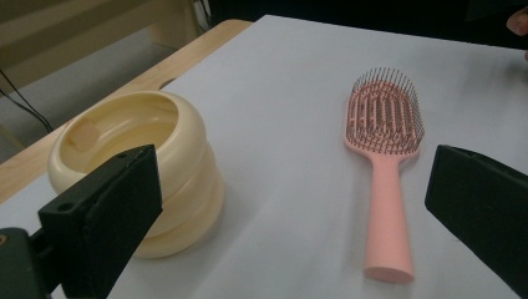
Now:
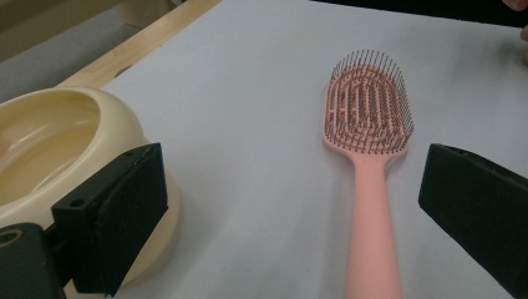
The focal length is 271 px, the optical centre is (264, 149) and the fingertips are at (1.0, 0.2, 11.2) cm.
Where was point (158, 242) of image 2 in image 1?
[204, 221]
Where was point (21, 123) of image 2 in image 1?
[108, 119]
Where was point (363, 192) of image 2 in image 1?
[379, 184]
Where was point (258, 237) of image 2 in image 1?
[289, 221]
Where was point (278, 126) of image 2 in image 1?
[305, 131]
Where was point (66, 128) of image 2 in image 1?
[141, 124]
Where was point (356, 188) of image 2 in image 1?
[373, 183]
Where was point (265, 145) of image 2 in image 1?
[294, 146]
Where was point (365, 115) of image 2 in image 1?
[381, 122]
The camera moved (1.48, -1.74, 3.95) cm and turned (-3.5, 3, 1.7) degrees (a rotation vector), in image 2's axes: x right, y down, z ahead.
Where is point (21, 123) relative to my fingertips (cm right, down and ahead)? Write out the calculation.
Same point in image 1: (108, 119)
Lens distortion: small
Corrected for the turn = (108, 119) rotated by (3.5, -3, -1.7) degrees = (86, 106)
Disparity in x = 86 - 21 = 65 px
Pixels from centre = 86 - 264 = -178 px
Depth = (focal length × move right - pixels from centre × move ahead) / disparity = (271 × 1.48 - (-178) × 3.95) / 65 = (401.08 - (-703.1)) / 65 = 1104.18 / 65 = 17.0 cm
Right of the camera = (x - centre x) × depth / focal length = (21 - 264) × 17.0 / 271 = -15.2 cm
Down from the camera = (y - centre y) × depth / focal length = (123 - 149) × 17.0 / 271 = -1.6 cm
From the fingertips = (right, down, depth) - fingertips = (-15.2, -1.6, 17.0) - (1.0, 0.2, 11.2) = (-16.2, -1.8, 5.8) cm
Between the fingers? no
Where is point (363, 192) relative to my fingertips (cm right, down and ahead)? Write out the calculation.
Same point in image 1: (379, 184)
Lens distortion: small
Corrected for the turn = (379, 184) rotated by (3.5, -3, -1.7) degrees = (363, 164)
Disparity in y = 164 - 192 = -28 px
Pixels from centre = 164 - 149 = 15 px
Depth = (focal length × move down - pixels from centre × move ahead) / disparity = (271 × (-1.74) - 15 × 3.95) / (-28) = (-471.54 - 59.25) / (-28) = -530.79 / (-28) = 19.0 cm
Right of the camera = (x - centre x) × depth / focal length = (363 - 264) × 19.0 / 271 = 6.9 cm
Down from the camera = (y - centre y) × depth / focal length = (192 - 149) × 19.0 / 271 = 3.0 cm
From the fingertips = (right, down, depth) - fingertips = (6.9, 3.0, 19.0) - (1.0, 0.2, 11.2) = (5.9, 2.8, 7.8) cm
Between the fingers? no
